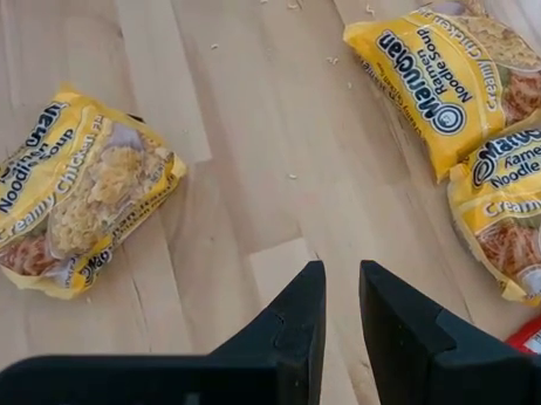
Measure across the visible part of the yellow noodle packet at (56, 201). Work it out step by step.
Physical size ≈ 12.1 cm
Edge pixels: (1, 267), (130, 116)
Size in pixels = sqrt((130 - 1)^2 + (267 - 116)^2) = 199 px
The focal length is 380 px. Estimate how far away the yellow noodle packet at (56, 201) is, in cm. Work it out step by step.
Distance from the camera = focal length * physical size / size in pixels = 380 * 12.1 / 199 = 23.1 cm
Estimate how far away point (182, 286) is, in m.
0.257
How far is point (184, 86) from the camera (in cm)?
30.7
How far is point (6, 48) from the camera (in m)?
0.311
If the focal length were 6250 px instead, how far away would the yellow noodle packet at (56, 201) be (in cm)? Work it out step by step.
Distance from the camera = focal length * physical size / size in pixels = 6250 * 12.1 / 199 = 380.0 cm
